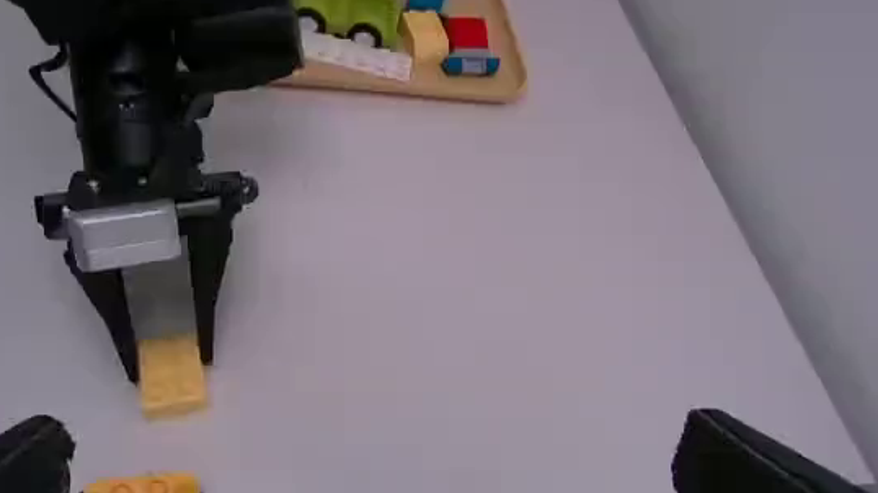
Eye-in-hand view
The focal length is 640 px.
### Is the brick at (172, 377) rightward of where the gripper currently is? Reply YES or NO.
NO

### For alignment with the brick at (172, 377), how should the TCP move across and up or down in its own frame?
0.107 m left, 0.151 m down

